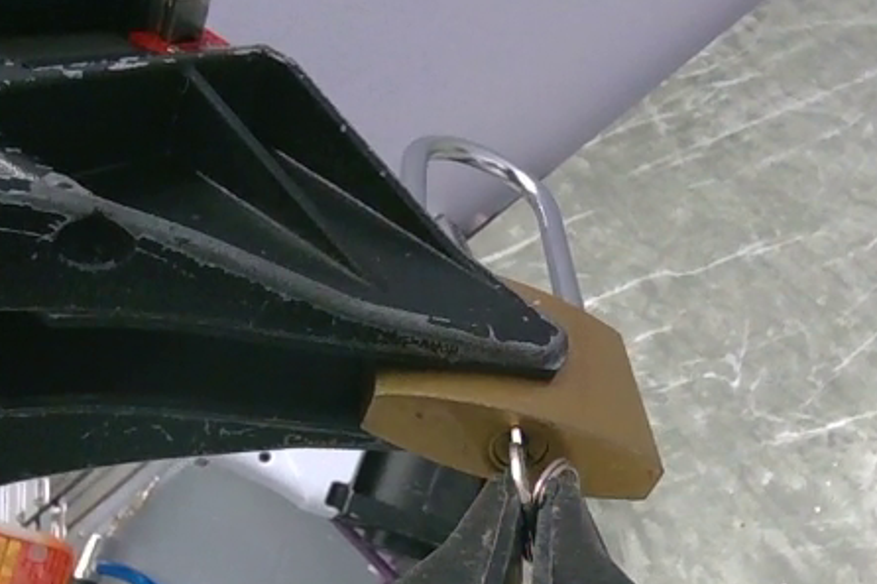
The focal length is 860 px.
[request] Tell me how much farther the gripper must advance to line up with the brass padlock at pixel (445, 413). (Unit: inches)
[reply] 0.4
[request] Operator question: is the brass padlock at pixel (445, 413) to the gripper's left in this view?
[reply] yes
